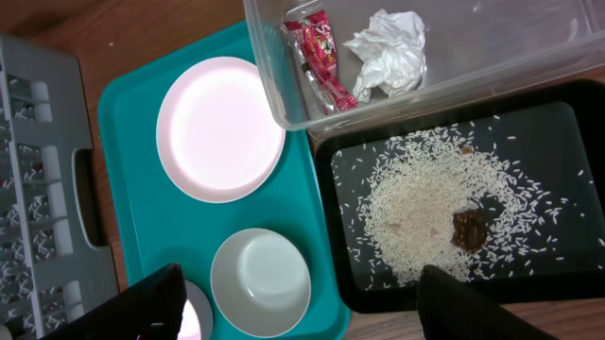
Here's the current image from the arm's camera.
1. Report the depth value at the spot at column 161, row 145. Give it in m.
In this image, the depth of the spot at column 161, row 145 is roughly 0.415 m.
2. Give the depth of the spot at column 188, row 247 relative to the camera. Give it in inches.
The spot at column 188, row 247 appears at a camera distance of 16.6 in.
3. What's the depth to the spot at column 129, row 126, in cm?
The range from the camera to the spot at column 129, row 126 is 45.8 cm.
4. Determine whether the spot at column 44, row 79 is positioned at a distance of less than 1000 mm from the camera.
Yes
